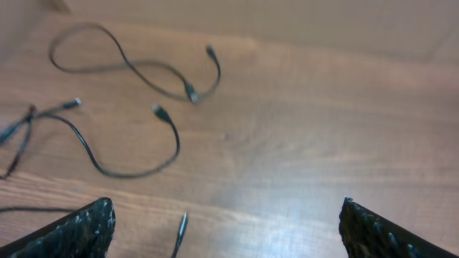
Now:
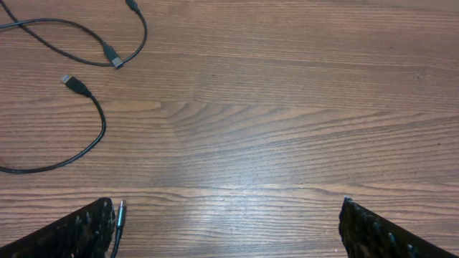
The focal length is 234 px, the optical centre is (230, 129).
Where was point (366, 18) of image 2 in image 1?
[427, 73]
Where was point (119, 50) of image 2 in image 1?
[197, 88]
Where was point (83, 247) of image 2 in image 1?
on the gripper
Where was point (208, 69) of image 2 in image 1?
[268, 110]
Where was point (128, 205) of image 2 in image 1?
[189, 218]
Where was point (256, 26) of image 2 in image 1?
[314, 75]
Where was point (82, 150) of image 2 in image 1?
[159, 165]
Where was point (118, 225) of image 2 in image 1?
[180, 234]
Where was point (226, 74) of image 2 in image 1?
[284, 115]
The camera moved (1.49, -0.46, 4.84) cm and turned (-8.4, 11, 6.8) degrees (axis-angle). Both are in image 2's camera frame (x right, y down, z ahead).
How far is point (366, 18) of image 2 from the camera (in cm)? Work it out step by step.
Same point in image 1: (427, 73)
Lens distortion: small
Without the rotation = (427, 73) rotated by (8.4, -11, -6.8) degrees = (359, 26)
Shift in y = 26 - 18 = 8 px, too small to triangulate
Depth: about 47.3 cm
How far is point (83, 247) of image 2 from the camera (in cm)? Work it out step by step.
Same point in image 1: it moves with the camera, so can't triangulate
Depth: about 7.8 cm
